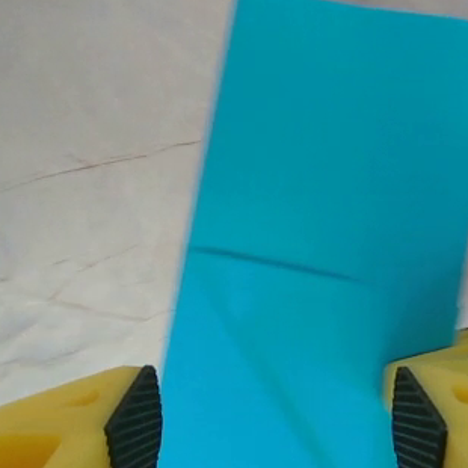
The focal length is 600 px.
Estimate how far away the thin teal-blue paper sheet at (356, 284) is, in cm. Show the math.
Real size ≈ 9.2 cm
Opposite edges: (186, 253), (458, 304)
Size in the image = √((458 - 186)² + (304 - 253)²) = 277 px
Distance = focal length · real size / size in the image = 600 · 9.2 / 277 = 19.9 cm
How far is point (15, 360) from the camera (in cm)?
16.2
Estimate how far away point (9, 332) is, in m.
0.161
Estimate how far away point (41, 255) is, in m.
0.166
